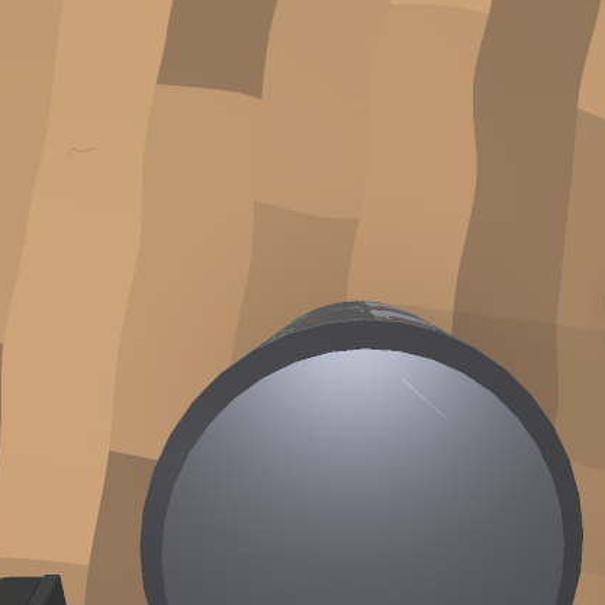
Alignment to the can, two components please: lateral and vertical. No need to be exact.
2 mm right, 18 mm up.
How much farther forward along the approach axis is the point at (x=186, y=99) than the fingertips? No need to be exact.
Approx. 144 mm.
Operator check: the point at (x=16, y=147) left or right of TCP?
Left.
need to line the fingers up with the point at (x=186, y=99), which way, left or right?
Left.
